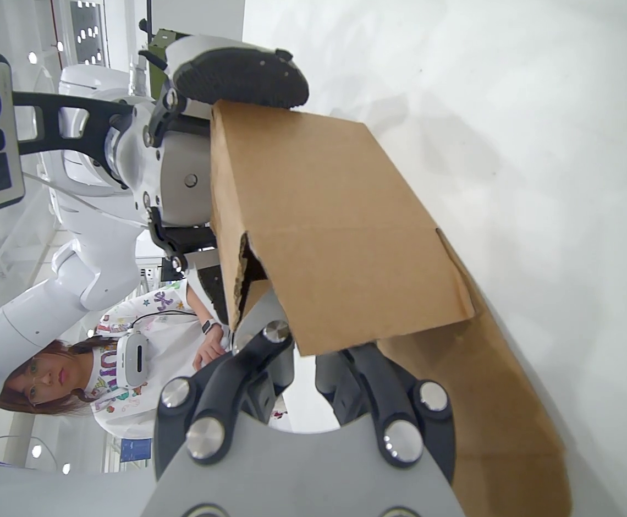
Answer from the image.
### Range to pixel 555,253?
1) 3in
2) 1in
1

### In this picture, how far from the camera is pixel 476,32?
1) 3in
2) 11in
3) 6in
1

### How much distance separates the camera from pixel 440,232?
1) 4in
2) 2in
1

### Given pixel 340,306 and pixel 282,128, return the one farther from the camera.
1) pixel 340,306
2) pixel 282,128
2

